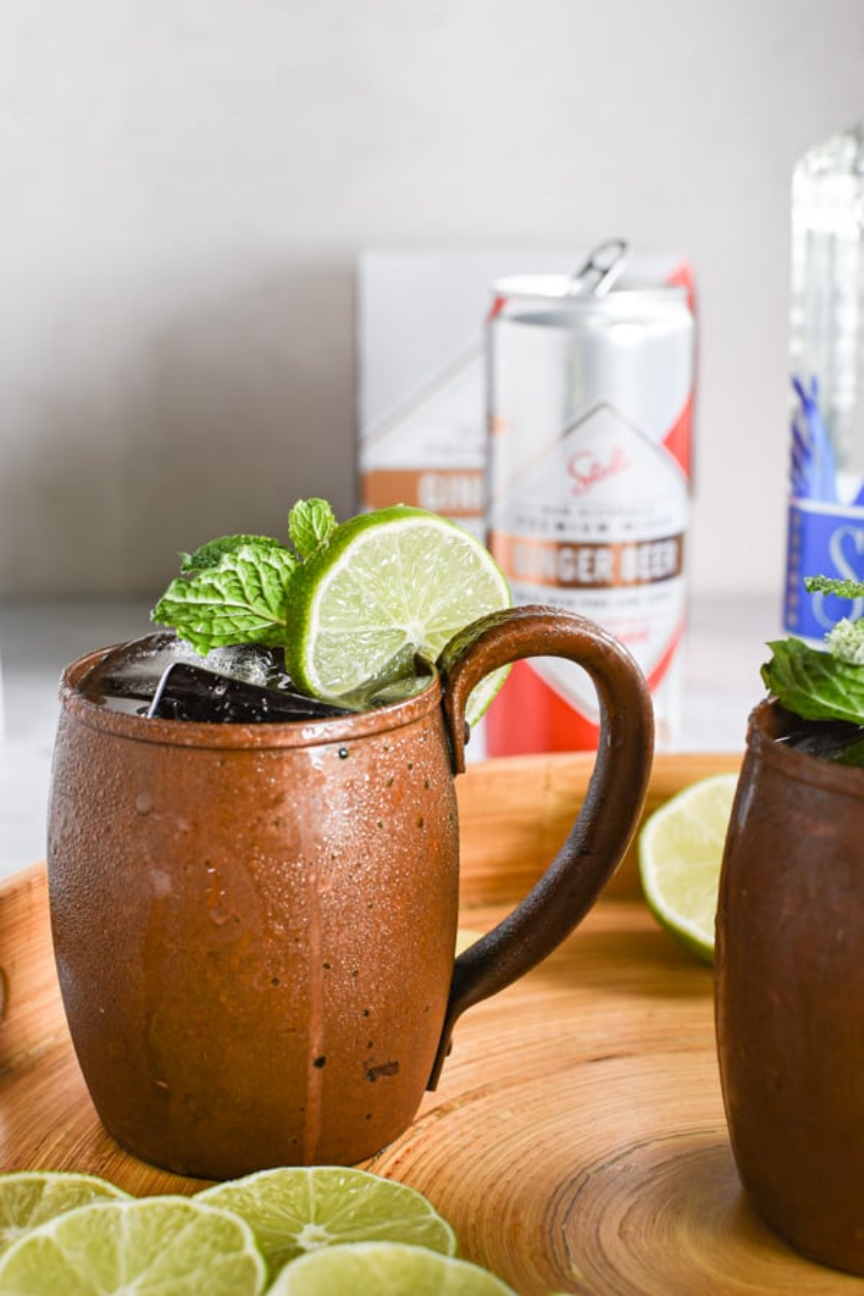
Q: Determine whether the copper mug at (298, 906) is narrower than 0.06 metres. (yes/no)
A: No.
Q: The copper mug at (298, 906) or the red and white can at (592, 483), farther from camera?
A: red and white can
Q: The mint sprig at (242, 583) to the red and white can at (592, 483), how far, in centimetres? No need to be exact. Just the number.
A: 25
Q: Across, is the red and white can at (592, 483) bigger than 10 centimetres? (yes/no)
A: No.
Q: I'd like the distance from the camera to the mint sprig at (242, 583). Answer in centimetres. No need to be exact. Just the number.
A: 43
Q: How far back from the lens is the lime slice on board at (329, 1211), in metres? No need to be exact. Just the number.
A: 0.41
